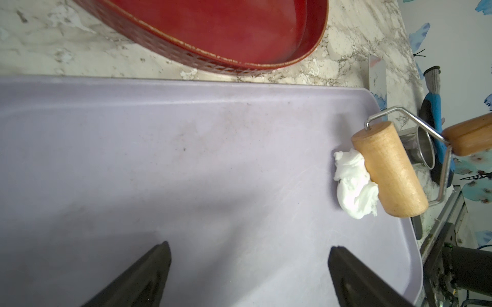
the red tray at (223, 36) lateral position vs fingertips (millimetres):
left 21
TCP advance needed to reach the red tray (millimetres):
110
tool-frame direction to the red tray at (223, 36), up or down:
up
